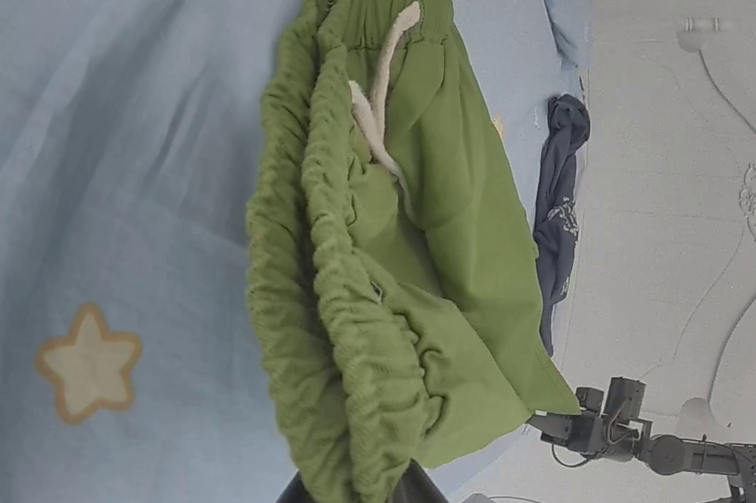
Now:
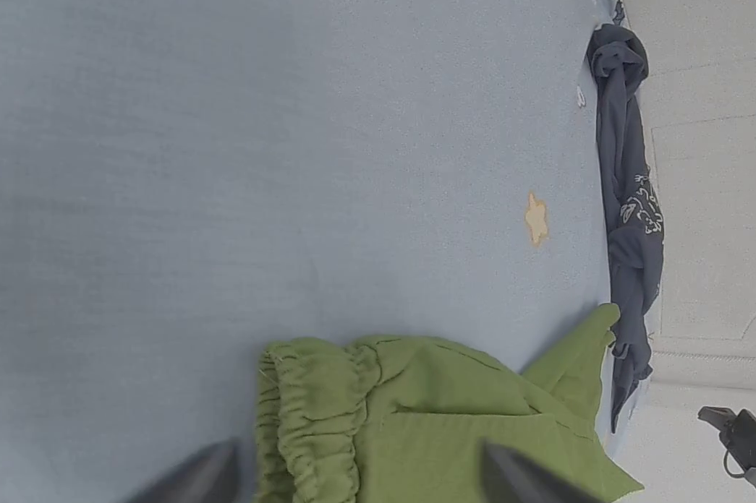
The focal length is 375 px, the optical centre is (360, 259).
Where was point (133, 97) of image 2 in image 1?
out of view
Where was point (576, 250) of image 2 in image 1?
[515, 187]
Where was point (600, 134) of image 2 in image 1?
[544, 158]
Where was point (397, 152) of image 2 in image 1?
[455, 12]
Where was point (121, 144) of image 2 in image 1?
out of view
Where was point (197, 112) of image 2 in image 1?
out of view
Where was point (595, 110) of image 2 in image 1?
[544, 140]
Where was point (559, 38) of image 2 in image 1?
[533, 75]
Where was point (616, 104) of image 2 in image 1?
[560, 148]
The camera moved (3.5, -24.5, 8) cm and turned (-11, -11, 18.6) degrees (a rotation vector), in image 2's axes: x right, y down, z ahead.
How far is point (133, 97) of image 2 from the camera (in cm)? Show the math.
Match in image 1: out of view, so can't triangulate
Depth by eye ≈ 7.7 cm
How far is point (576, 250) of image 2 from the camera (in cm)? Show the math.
Match in image 1: (515, 187)
Lens distortion: too large to triangulate
Depth by eye ≈ 31.4 cm
